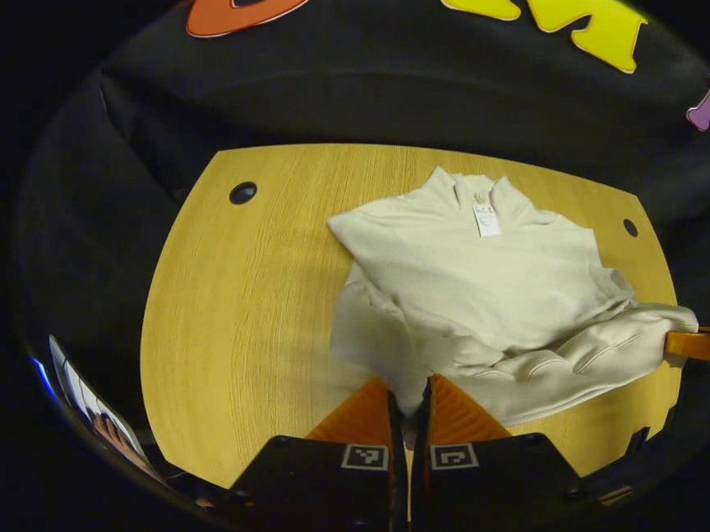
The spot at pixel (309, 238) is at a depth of 33.6 centimeters.
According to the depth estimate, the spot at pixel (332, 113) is 36.1 centimeters from the camera.
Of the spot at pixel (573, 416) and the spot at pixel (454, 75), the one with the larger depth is the spot at pixel (454, 75).
